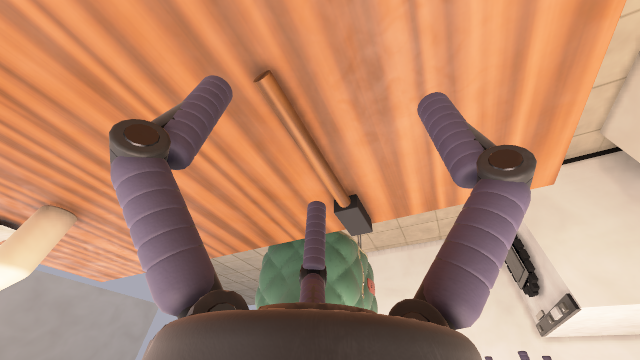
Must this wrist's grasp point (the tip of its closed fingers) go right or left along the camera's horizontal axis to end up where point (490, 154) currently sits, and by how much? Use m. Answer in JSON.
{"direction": "right", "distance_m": 0.051}

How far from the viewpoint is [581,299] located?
1.069 metres

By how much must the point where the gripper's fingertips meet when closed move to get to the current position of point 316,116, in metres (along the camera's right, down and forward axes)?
(-0.006, -0.060, 0.158)

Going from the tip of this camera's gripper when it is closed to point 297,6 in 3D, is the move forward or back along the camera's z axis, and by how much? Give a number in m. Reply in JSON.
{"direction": "forward", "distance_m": 0.075}

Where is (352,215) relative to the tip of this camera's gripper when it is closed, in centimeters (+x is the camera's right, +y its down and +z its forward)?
(5.5, 8.2, 26.7)

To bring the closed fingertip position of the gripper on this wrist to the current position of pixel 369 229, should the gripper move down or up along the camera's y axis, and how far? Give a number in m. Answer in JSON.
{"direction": "down", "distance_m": 0.114}

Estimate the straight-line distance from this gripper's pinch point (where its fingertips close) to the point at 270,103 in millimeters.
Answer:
150

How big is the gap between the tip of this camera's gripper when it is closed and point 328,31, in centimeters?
15.1

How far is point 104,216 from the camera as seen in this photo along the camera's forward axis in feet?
1.573

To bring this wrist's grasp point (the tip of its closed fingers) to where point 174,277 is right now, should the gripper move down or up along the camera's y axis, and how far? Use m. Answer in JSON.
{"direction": "down", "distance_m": 0.042}

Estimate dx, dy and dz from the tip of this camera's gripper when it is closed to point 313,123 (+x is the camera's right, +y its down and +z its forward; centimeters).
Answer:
(-1.0, -5.3, 16.5)

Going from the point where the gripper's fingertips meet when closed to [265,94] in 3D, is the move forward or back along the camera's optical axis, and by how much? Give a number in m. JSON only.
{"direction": "forward", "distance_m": 0.115}

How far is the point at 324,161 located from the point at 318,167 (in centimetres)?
1.2

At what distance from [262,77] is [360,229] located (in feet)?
1.017

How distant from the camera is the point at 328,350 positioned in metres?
0.032

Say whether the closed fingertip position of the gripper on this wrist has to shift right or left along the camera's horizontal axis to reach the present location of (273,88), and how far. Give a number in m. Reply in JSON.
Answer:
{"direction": "left", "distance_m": 0.051}

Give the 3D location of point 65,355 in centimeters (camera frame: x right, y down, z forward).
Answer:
(-382.6, 263.8, 340.5)

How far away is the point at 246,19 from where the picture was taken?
21.2cm

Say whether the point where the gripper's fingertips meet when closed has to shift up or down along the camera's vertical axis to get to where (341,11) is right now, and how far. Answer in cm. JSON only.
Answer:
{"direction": "up", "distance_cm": 13.2}
